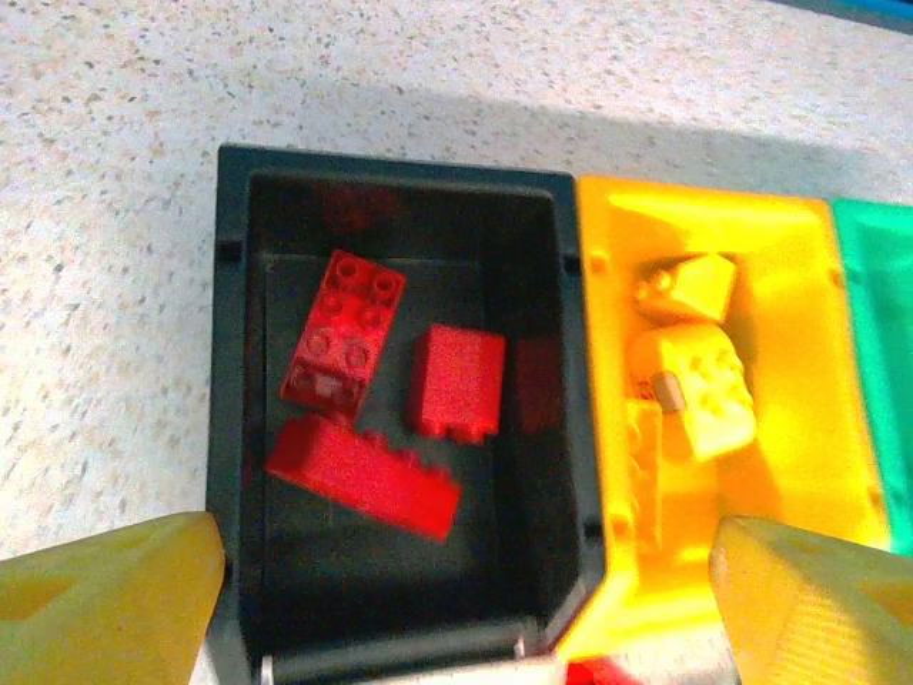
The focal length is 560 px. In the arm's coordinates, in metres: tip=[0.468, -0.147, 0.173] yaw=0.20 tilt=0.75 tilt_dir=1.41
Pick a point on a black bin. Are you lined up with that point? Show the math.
Black bin: at (334, 598)
Where the gripper would land if lowered vertically: (364, 503)
Error right in the image ≈ -0.006 m
Error up in the image ≈ -0.040 m
Image right, in the arm's axes = (cos(yaw), sin(yaw)) = (cos(0.20), sin(0.20)) = (0.980, 0.199)
Image up, in the arm's axes = (-sin(yaw), cos(yaw)) = (-0.199, 0.980)
Move = error right × image right + error up × image up = -0.006 × (0.980, 0.199) + (-0.040) × (-0.199, 0.980) = (0.002, -0.040) m
New position = tip + move = (0.468, -0.147) + (0.002, -0.040) = (0.470, -0.187) m
Length of the move = √(0.002² + (-0.040)²) = 0.040 m
Lined up (within 0.02 m)? 0.040 ≥ 0.02, so no
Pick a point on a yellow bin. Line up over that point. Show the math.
Yellow bin: at (806, 474)
Where the gripper would land if lowered vertically: (364, 503)
Error right in the image ≈ 0.184 m
Error up in the image ≈ 0.011 m
Image right, in the arm's axes = (cos(yaw), sin(yaw)) = (cos(0.20), sin(0.20)) = (0.980, 0.199)
Image up, in the arm's axes = (-sin(yaw), cos(yaw)) = (-0.199, 0.980)
Move = error right × image right + error up × image up = 0.184 × (0.980, 0.199) + 0.011 × (-0.199, 0.980) = (0.178, 0.047) m
New position = tip + move = (0.468, -0.147) + (0.178, 0.047) = (0.646, -0.100) m
Length of the move = √(0.178² + 0.047²) = 0.184 m
Lined up before the move (within 0.02 m)? 0.184 ≥ 0.02, so no
